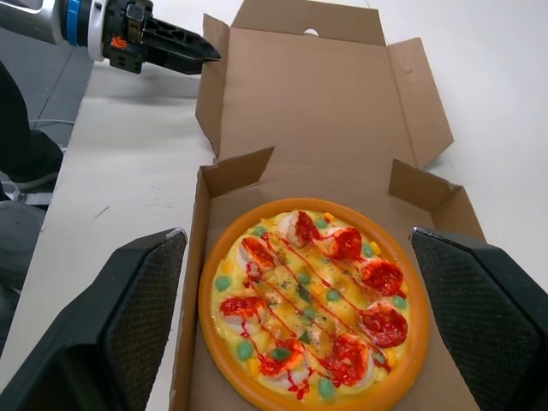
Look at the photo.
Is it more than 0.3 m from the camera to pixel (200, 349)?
nope
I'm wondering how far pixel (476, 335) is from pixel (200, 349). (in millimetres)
Estimated: 202 mm.
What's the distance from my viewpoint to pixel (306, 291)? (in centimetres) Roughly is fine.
Around 25 cm.
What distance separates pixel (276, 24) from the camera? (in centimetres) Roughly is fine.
45 cm.
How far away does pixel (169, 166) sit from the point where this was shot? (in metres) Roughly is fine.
It's about 0.32 m away.
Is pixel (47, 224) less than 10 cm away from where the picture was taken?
nope
